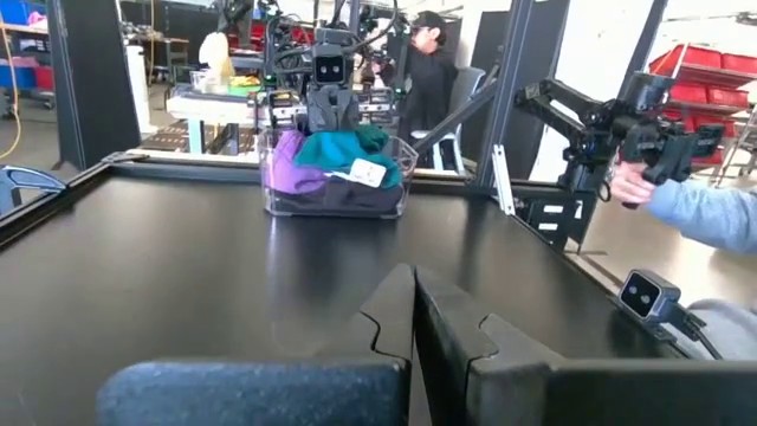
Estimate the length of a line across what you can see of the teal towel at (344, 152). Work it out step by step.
True size: about 15.0 cm
Opposite edges: (304, 143), (397, 166)
Apparent size = sqrt((397 - 304)^2 + (166 - 143)^2) = 96 px
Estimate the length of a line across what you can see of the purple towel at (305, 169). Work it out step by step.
True size: about 8.7 cm
Opposite edges: (272, 154), (325, 178)
Apparent size = sqrt((325 - 272)^2 + (178 - 154)^2) = 58 px
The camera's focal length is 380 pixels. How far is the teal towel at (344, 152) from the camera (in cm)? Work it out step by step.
Distance from the camera = focal length * true size / apparent size = 380 * 15.0 / 96 = 59.4 cm
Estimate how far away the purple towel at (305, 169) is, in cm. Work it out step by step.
Distance from the camera = focal length * true size / apparent size = 380 * 8.7 / 58 = 57.0 cm
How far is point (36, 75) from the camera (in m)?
4.500
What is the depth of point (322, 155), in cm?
59.0
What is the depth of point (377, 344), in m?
0.062
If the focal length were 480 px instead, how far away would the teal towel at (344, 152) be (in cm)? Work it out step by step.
Distance from the camera = focal length * true size / apparent size = 480 * 15.0 / 96 = 75.0 cm
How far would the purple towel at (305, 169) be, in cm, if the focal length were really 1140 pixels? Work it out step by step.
Distance from the camera = focal length * true size / apparent size = 1140 * 8.7 / 58 = 171.0 cm
